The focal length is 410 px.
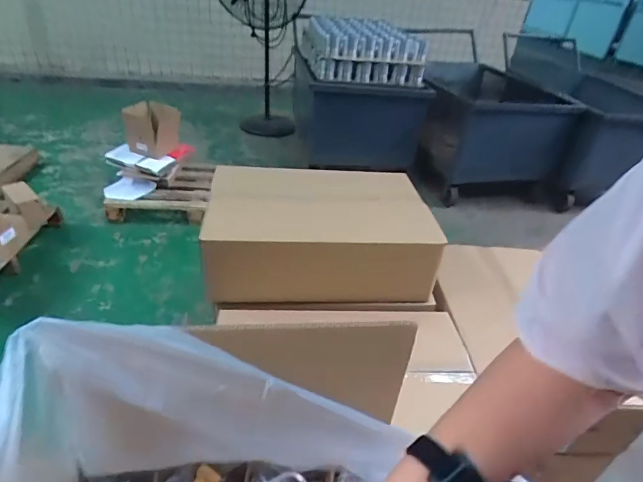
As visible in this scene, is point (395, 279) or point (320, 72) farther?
point (320, 72)

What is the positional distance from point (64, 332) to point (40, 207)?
188.6cm

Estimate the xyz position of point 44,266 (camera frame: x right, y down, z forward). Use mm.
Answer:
(-1171, 106, 1746)

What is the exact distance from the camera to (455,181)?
7.395 ft

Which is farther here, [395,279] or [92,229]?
[92,229]

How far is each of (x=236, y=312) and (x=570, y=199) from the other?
83.63 inches

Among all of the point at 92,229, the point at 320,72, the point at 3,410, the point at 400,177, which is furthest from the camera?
the point at 320,72

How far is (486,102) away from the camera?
2.228 m

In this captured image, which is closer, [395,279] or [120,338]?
[120,338]

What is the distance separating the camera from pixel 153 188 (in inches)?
86.03

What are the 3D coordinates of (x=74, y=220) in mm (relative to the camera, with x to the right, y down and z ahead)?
(-1265, -107, 2117)

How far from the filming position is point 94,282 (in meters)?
1.688

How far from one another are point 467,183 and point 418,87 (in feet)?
1.892

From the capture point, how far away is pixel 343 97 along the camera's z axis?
2195mm

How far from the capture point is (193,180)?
2392 millimetres

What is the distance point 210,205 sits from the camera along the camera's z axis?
1105mm

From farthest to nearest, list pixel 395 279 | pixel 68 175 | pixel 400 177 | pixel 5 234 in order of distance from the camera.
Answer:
pixel 68 175 > pixel 5 234 > pixel 400 177 > pixel 395 279

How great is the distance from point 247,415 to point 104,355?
13.9 cm

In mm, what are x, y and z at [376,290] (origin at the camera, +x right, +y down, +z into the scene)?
(138, 125, 1047)

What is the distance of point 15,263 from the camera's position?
5.637 feet

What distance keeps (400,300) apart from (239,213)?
0.491 m

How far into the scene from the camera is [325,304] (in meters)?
1.040

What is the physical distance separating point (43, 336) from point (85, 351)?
0.046m
